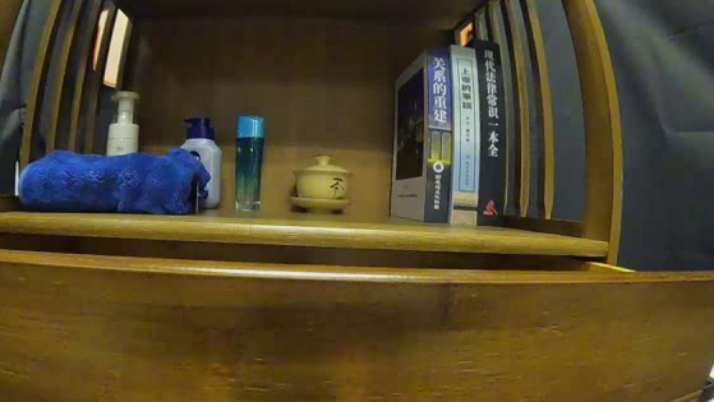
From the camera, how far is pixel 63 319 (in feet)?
0.452

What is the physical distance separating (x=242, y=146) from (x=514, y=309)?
481 mm

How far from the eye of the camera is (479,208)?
1.641 ft

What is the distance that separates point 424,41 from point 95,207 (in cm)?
60.4

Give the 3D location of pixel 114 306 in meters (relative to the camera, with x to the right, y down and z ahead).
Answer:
(-0.097, 0.047, 0.143)

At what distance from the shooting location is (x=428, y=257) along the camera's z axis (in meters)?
0.322

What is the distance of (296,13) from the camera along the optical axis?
25.28 inches

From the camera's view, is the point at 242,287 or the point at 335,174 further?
the point at 335,174

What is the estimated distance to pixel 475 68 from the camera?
19.88 inches

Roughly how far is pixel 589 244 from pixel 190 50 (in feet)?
2.149

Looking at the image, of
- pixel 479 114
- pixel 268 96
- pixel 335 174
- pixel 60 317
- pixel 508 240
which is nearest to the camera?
pixel 60 317

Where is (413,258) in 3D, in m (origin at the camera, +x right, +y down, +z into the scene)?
(0.044, 0.050, 0.321)

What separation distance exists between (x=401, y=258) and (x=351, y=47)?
1.619 ft

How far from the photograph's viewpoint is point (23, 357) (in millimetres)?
132

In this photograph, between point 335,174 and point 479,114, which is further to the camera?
point 335,174

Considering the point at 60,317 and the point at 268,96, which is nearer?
the point at 60,317

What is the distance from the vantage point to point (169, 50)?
2.048 feet

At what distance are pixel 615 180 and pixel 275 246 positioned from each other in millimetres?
296

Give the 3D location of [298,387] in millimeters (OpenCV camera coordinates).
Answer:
(-22, 87, 153)

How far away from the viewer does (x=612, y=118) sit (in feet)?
1.041

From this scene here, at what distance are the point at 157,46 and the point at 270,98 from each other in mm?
233

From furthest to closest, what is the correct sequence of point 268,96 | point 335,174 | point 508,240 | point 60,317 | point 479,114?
1. point 268,96
2. point 335,174
3. point 479,114
4. point 508,240
5. point 60,317

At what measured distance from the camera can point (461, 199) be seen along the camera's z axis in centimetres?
49.6
